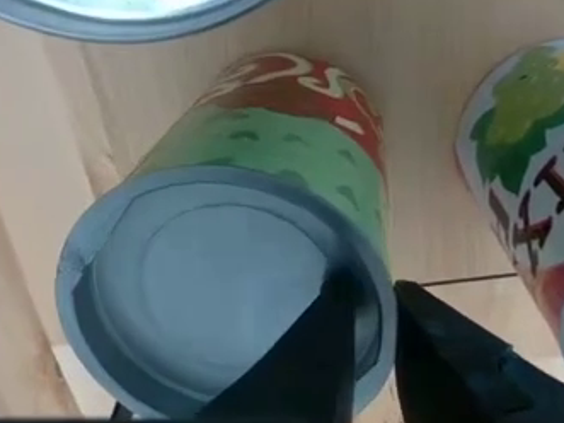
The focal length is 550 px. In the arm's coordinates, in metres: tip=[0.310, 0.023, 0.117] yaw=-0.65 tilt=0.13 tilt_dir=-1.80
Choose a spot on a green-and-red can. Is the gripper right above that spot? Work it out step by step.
Green-and-red can: at (217, 280)
Going straight down, the gripper lands at: (378, 299)
Gap right in the image: about -0.032 m
Gap up in the image: about -0.001 m
Image right, in the arm's axes = (cos(yaw), sin(yaw)) = (cos(-0.65), sin(-0.65)) = (0.796, -0.605)
Image up, in the arm's axes = (-sin(yaw), cos(yaw)) = (0.605, 0.796)
Move = gap right * image right + gap up * image up = -0.032 * (0.796, -0.605) + (-0.001) * (0.605, 0.796) = (-0.026, 0.019) m
Goal = tip + move = (0.310, 0.023) + (-0.026, 0.019) = (0.284, 0.042) m
Distance to move = sqrt((-0.026)^2 + 0.019^2) = 0.032 m
Lined up (within 0.02 m)? 0.032 >= 0.02, so no
